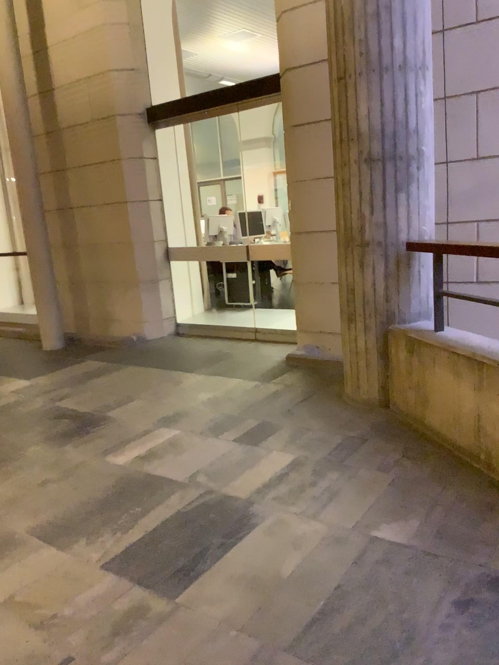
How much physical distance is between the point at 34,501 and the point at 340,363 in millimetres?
2294

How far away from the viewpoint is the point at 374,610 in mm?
1596

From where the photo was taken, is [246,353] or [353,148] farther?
[246,353]

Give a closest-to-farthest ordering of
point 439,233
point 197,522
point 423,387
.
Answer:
point 197,522
point 423,387
point 439,233

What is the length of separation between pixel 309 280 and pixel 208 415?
1.63 m

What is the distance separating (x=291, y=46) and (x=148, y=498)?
3.37m

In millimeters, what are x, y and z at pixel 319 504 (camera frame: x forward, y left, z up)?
(2195, -283, -710)

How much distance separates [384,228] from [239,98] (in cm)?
243

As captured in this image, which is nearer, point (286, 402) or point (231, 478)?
point (231, 478)

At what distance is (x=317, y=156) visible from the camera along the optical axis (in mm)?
4070

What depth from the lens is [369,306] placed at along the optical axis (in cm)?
303

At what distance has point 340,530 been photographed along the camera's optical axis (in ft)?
6.57

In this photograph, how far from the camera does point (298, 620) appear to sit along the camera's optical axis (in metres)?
1.58

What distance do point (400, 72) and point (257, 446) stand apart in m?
2.03

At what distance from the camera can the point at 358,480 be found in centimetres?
235

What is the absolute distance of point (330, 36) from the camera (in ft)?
9.49

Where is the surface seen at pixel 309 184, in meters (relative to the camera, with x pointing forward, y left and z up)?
(4.19, -0.46, 1.07)

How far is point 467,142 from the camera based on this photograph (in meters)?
3.45

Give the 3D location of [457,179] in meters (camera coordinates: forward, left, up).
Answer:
(3.55, -1.34, 0.94)

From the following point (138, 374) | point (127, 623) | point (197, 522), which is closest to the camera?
point (127, 623)

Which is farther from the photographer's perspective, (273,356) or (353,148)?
(273,356)

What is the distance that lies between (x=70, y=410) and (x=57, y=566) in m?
1.79

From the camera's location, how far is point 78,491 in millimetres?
2496
